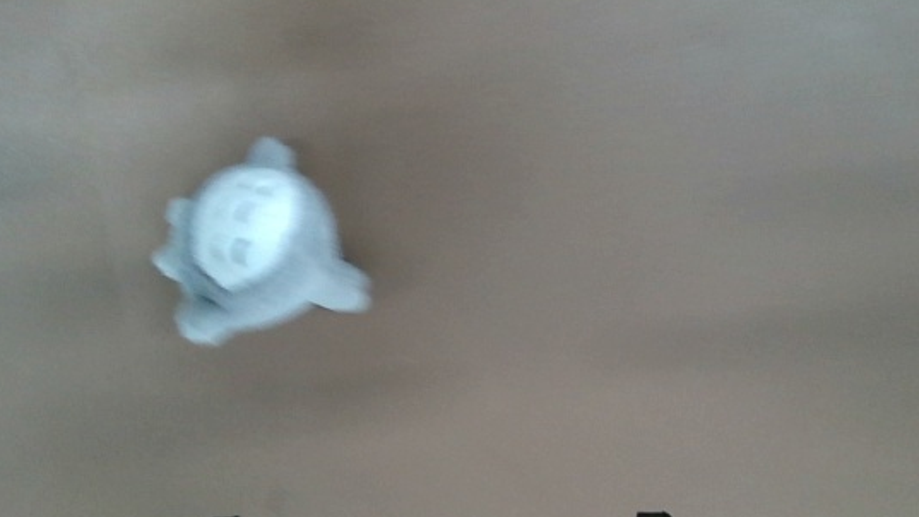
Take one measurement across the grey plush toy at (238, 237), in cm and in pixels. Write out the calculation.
Physical size ≈ 8.0 cm
Edge pixels: (208, 180), (282, 321)
Size in the image = √((282 - 208)² + (321 - 180)²) = 159 px
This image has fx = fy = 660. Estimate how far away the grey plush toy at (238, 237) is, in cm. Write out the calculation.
Distance = focal length × physical size / size in the image = 660 × 8.0 / 159 = 33.2 cm
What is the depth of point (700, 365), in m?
0.411
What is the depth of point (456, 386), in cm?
41.8
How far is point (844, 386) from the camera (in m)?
0.411
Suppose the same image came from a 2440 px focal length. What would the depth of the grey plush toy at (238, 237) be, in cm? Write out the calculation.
Distance = focal length × physical size / size in the image = 2440 × 8.0 / 159 = 122.8 cm
